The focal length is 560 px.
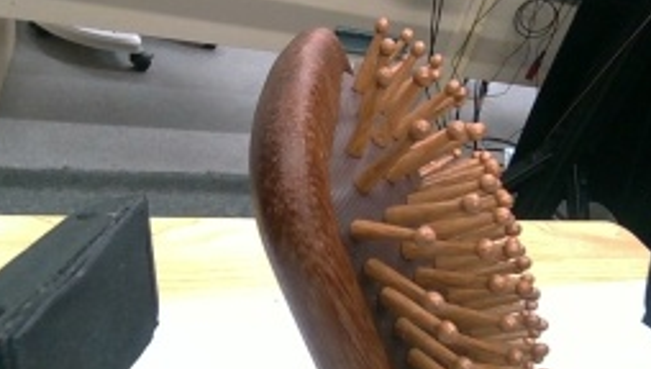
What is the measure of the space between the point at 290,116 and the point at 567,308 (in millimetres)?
370

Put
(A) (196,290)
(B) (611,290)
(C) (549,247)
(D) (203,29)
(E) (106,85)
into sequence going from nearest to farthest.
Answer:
1. (A) (196,290)
2. (B) (611,290)
3. (C) (549,247)
4. (D) (203,29)
5. (E) (106,85)

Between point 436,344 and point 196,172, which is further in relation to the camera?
point 196,172

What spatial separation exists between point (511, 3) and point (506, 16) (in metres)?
0.036

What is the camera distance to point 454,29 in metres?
1.473

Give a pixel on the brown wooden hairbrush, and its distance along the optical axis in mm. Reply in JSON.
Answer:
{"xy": [365, 262], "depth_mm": 83}

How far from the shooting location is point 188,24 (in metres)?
1.299

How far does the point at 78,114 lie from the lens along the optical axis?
1.518m

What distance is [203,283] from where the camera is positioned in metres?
0.343

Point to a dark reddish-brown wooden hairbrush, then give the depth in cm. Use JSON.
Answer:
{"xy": [313, 249], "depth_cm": 7.5}

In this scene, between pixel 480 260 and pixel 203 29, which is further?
pixel 203 29

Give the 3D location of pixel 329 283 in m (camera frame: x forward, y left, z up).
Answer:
(0.077, -0.001, -0.014)

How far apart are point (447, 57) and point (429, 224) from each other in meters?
1.521

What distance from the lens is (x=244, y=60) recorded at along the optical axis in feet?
6.712

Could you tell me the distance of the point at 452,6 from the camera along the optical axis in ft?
4.676

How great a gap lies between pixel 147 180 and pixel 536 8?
1125mm

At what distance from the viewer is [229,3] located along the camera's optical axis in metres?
1.292

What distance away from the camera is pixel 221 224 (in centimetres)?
39.7

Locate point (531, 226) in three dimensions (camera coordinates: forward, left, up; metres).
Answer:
(0.500, -0.189, -0.039)
